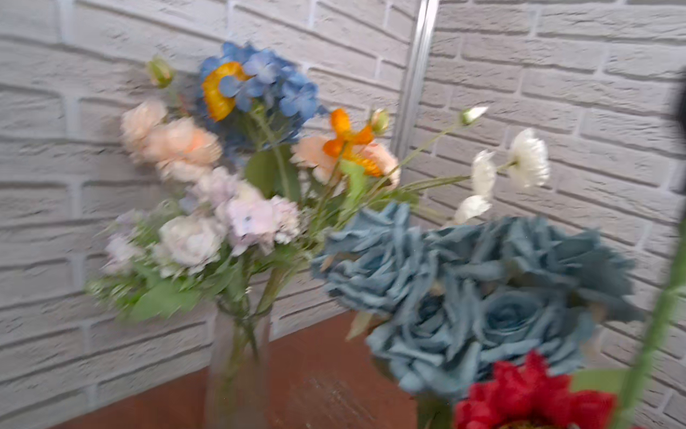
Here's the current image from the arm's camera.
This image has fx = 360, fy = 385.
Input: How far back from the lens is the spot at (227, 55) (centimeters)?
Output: 49.3 centimeters
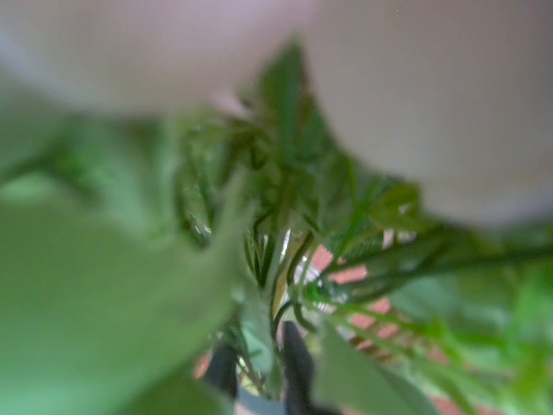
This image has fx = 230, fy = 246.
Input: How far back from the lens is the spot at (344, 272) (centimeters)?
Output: 11.9 centimeters
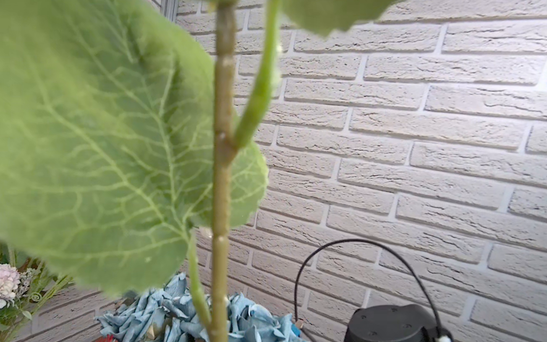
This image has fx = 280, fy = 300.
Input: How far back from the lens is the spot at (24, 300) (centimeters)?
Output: 30.3 centimeters
